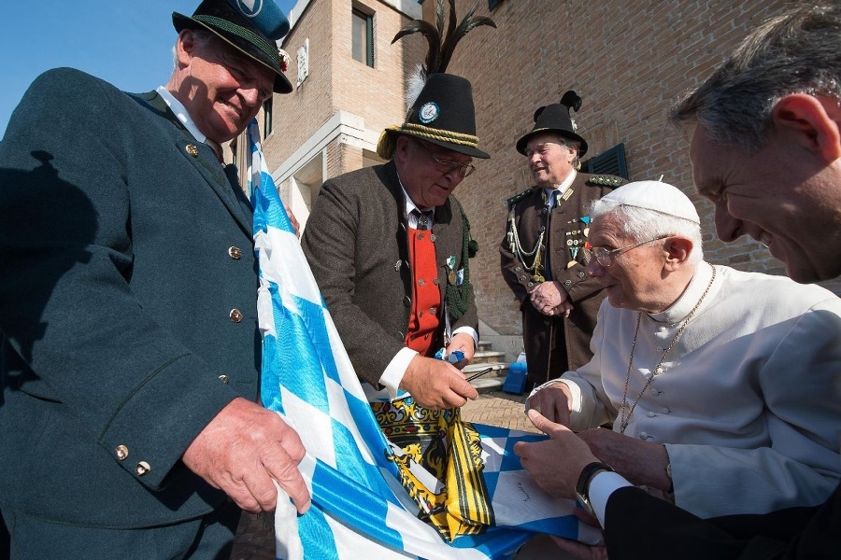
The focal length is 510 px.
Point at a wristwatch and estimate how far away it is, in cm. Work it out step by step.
Pixel: (586, 483)
Endpoints: (581, 505), (596, 462)
Size in the image = sqrt((596 - 581)^2 + (505 - 462)^2) = 46 px
True size ≈ 7.1 cm
Depth = focal length * true size / size in the image = 510 * 7.1 / 46 = 78.7 cm
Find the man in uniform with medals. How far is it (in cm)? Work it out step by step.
Pixel: (553, 245)
Endpoints: (550, 377), (567, 91)
Size in the image = sqrt((567 - 550)^2 + (377 - 91)^2) = 287 px
True size ≈ 101.4 cm
Depth = focal length * true size / size in the image = 510 * 101.4 / 287 = 180.2 cm
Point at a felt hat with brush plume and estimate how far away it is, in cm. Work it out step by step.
Pixel: (556, 122)
Endpoints: (517, 147), (580, 107)
Size in the image = sqrt((580 - 517)^2 + (147 - 107)^2) = 75 px
True size ≈ 28.8 cm
Depth = focal length * true size / size in the image = 510 * 28.8 / 75 = 195.8 cm
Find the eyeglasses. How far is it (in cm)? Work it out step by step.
Pixel: (610, 254)
Endpoints: (593, 258), (672, 234)
Size in the image = sqrt((672 - 593)^2 + (258 - 234)^2) = 83 px
True size ≈ 16.0 cm
Depth = focal length * true size / size in the image = 510 * 16.0 / 83 = 98.3 cm
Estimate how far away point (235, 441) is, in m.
0.57
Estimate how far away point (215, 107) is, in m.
0.89
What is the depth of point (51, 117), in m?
0.64
